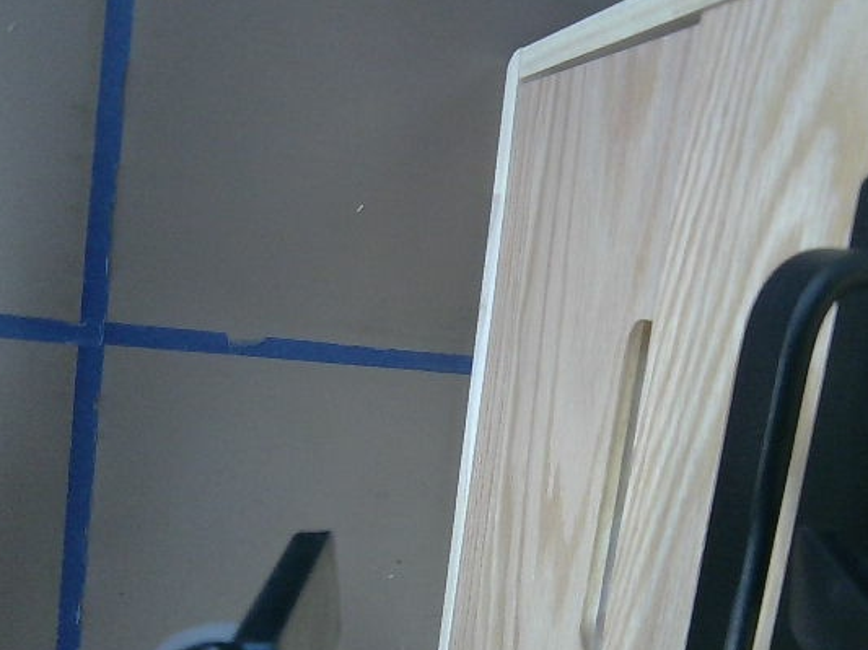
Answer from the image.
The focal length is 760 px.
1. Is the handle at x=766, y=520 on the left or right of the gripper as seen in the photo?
right
